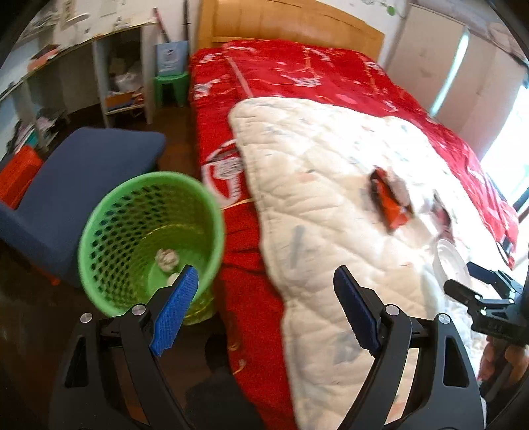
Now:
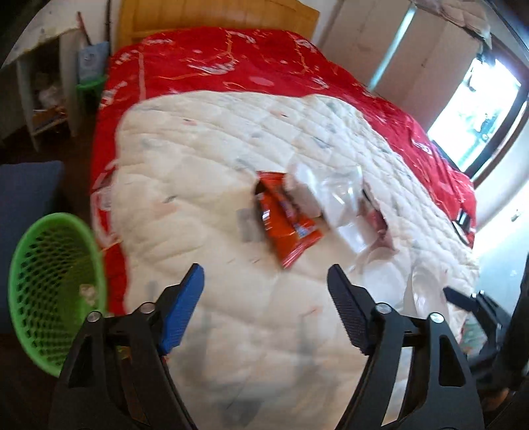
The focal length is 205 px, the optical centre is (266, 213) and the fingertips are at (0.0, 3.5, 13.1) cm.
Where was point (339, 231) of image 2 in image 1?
[420, 217]
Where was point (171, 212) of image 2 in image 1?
[312, 180]
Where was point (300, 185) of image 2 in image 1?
[399, 178]
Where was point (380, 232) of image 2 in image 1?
[445, 227]
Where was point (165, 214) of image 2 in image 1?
[308, 180]
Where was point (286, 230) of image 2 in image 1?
[393, 205]
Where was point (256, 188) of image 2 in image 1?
[370, 175]
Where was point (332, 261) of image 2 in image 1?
[415, 238]
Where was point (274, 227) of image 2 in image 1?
[385, 201]
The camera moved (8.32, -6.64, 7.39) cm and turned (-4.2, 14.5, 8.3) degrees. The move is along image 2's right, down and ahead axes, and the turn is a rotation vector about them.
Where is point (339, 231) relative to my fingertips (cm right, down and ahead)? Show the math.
Same point in image 1: (420, 217)
Lens distortion: too large to triangulate
Estimated depth ≈ 23.4 cm
Right of the camera ≈ 8.8 cm
Down from the camera ≈ 2.1 cm
Offset = (right, down, depth) - fingertips = (8.8, 2.1, 23.4) - (0.0, 3.5, 13.1) = (8.8, -1.4, 10.3) cm
If I closed now, would that point be between the fingertips? no
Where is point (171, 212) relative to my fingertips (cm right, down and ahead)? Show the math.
Same point in image 1: (312, 180)
Lens distortion: too large to triangulate
Estimated depth ≈ 19.4 cm
Right of the camera ≈ -9.7 cm
Down from the camera ≈ -0.2 cm
Offset = (right, down, depth) - fingertips = (-9.7, -0.2, 19.4) - (0.0, 3.5, 13.1) = (-9.7, -3.7, 6.3) cm
If I closed now, would that point be between the fingertips? no
